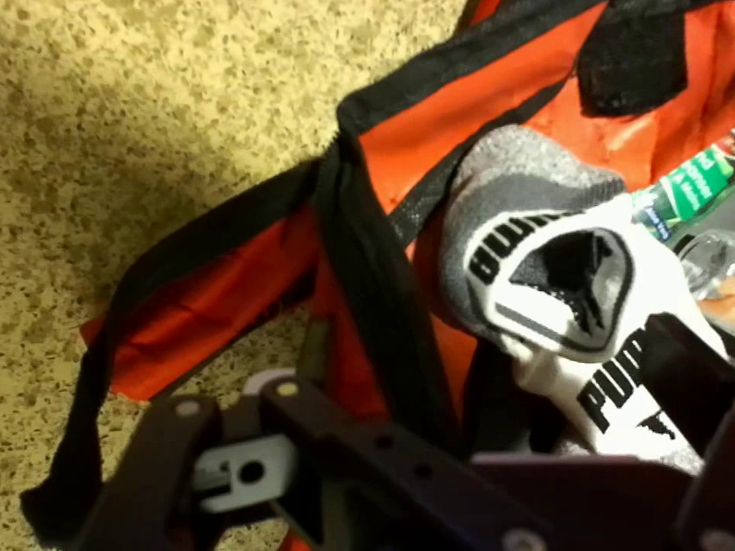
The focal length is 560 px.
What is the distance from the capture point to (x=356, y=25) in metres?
0.238

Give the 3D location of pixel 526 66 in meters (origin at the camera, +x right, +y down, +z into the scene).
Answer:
(0.048, -0.064, 0.169)

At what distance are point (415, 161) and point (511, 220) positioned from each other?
42 millimetres

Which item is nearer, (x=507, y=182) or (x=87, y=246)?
(x=507, y=182)

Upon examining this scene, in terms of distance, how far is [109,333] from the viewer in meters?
0.201

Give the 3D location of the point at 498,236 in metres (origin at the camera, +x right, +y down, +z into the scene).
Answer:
(0.038, -0.011, 0.161)

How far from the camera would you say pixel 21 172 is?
0.759ft

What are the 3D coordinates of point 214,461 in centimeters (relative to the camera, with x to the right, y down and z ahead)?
(-2.8, 3.5, 10.6)

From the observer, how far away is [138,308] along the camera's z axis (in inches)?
8.31

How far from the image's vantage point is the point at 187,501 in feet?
0.281

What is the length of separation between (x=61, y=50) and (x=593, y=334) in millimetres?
233

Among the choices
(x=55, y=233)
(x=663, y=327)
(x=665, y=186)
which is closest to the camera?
(x=663, y=327)

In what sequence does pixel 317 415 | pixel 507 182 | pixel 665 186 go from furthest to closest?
pixel 665 186 → pixel 507 182 → pixel 317 415

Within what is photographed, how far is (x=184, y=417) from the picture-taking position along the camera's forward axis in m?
0.104

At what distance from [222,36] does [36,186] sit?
9.7 centimetres

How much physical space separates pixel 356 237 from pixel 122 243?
125mm

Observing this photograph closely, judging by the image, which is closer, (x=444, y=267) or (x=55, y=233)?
(x=444, y=267)

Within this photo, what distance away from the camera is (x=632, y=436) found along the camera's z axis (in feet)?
0.703

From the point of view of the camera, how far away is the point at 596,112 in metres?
0.200

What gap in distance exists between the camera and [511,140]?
0.181 meters

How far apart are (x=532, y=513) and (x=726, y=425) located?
0.149ft

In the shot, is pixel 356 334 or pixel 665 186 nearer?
pixel 356 334

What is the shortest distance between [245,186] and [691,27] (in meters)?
0.176
